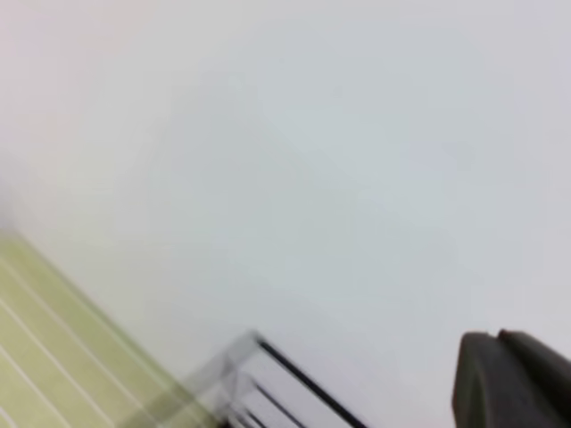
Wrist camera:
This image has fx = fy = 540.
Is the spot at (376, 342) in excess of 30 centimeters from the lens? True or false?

true

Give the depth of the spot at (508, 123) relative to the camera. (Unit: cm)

34.7 centimeters

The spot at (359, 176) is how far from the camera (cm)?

42.5 centimeters

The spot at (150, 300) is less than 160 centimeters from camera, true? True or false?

true

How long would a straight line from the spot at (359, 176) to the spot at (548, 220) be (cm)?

13.7 centimeters

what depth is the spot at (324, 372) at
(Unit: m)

0.523 meters

